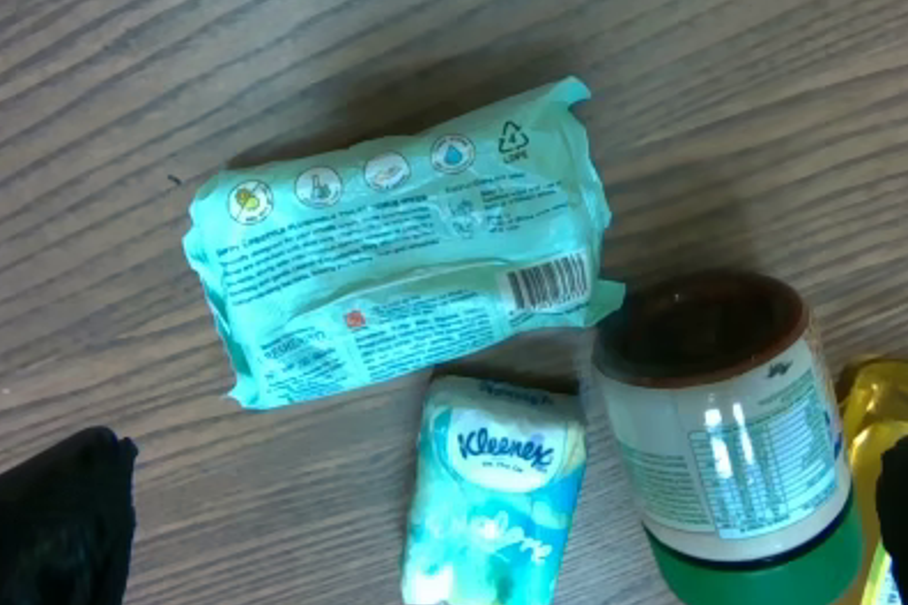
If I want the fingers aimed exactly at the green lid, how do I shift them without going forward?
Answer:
7.0 centimetres to the right, 11.2 centimetres down.
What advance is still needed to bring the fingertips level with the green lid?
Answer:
~7.3 centimetres.
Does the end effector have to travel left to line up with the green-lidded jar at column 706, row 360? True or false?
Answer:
False.
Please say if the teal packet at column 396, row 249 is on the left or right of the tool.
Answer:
Left.
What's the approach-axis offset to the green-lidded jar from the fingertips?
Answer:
~9.4 centimetres.
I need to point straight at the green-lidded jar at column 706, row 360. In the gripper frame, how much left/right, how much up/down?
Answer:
4.9 centimetres to the right, 5.2 centimetres down.
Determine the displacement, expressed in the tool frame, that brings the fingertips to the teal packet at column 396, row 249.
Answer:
3.8 centimetres to the left, 3.2 centimetres down, 11.9 centimetres forward.
